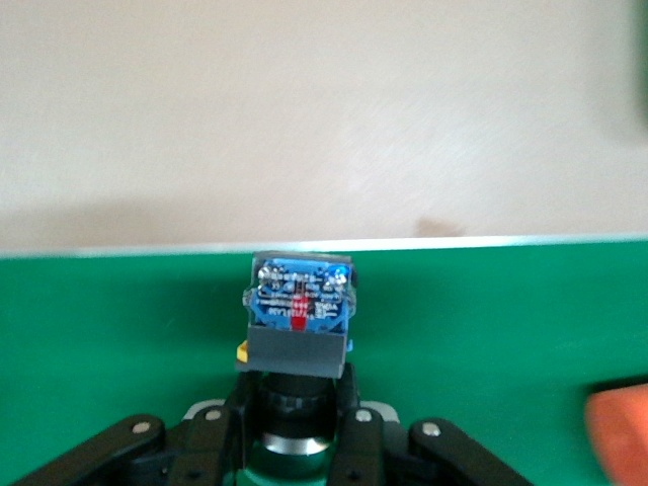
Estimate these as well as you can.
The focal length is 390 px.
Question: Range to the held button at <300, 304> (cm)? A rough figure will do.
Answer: About 12 cm.

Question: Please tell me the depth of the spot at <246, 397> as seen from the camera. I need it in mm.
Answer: Maybe 130 mm.

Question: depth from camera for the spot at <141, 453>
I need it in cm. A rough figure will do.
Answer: 10 cm or so.

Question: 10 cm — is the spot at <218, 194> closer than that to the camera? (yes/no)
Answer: no

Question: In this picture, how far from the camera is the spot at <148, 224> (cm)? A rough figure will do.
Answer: Close to 26 cm.

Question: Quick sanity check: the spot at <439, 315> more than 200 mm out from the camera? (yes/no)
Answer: no

